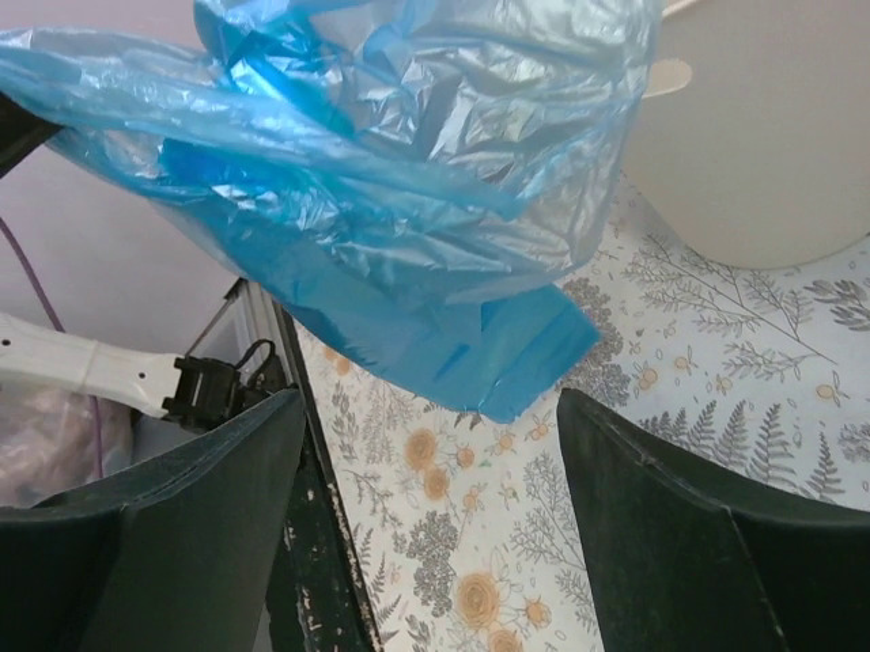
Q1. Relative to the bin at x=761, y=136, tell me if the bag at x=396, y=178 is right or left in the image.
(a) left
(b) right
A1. a

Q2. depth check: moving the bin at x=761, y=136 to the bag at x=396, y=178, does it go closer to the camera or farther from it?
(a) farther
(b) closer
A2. b

